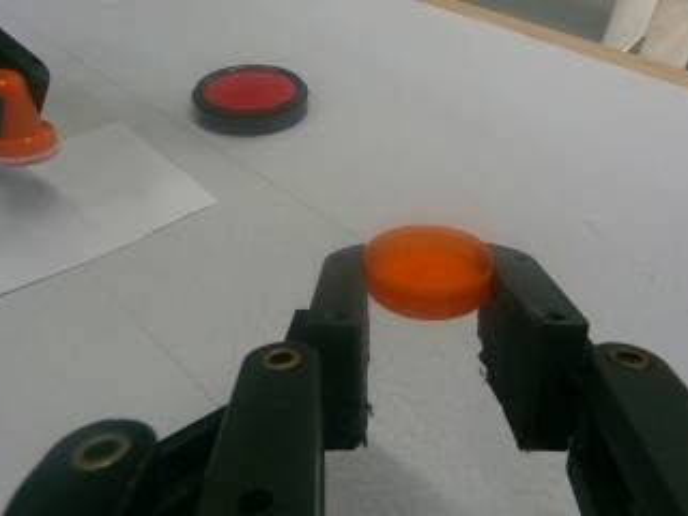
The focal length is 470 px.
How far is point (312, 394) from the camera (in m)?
0.06
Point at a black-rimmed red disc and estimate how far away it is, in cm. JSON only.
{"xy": [250, 97], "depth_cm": 27.7}
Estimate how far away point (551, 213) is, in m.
0.23
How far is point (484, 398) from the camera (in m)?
0.16
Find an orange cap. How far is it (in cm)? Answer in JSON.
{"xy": [24, 145], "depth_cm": 18.7}
